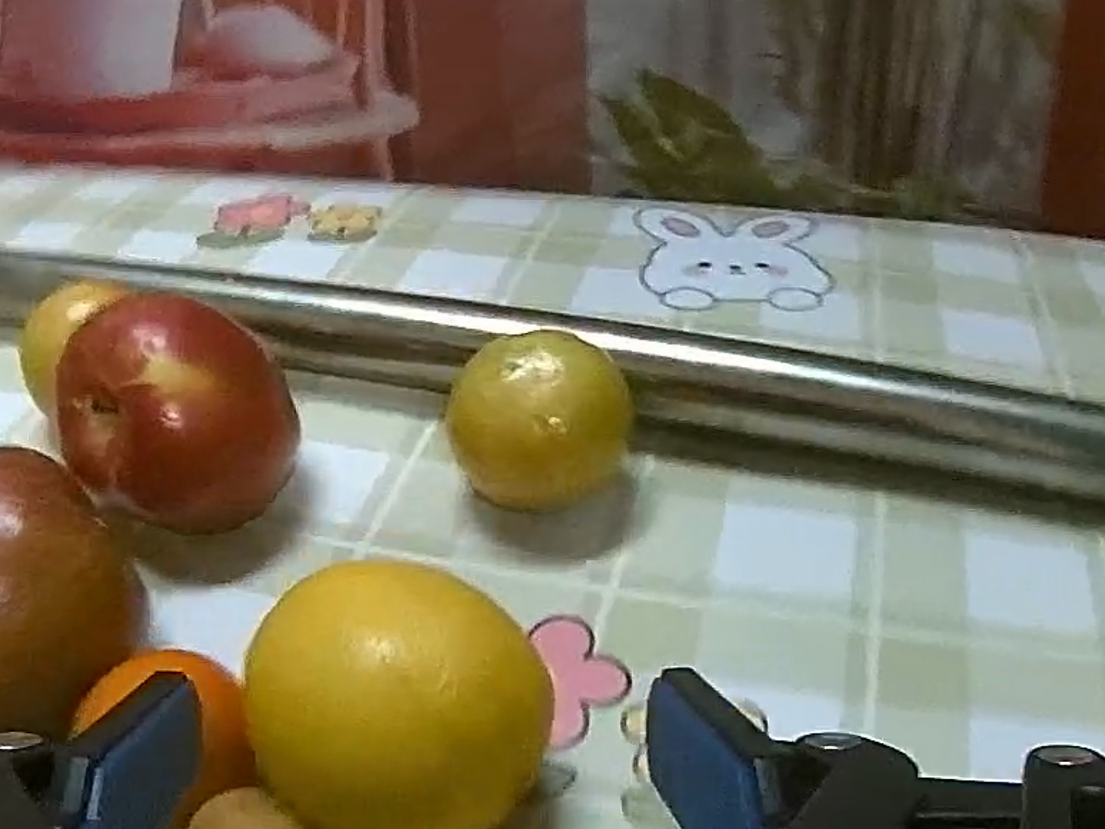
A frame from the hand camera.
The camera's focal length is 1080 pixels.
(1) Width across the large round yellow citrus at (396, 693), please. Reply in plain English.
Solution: Edge to edge, the large round yellow citrus at (396, 693) spans 6.1 centimetres.
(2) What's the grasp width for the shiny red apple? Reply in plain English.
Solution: A grasp on the shiny red apple requires a jaw opening of about 7.2 centimetres.
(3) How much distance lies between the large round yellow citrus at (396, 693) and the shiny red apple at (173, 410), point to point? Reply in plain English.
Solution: The Euclidean distance from the large round yellow citrus at (396, 693) to the shiny red apple at (173, 410) measures 11.2 centimetres.
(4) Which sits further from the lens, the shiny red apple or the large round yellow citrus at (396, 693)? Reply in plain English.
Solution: Comparing how far the large round yellow citrus at (396, 693) and the shiny red apple are from the camera, the farther is the shiny red apple.
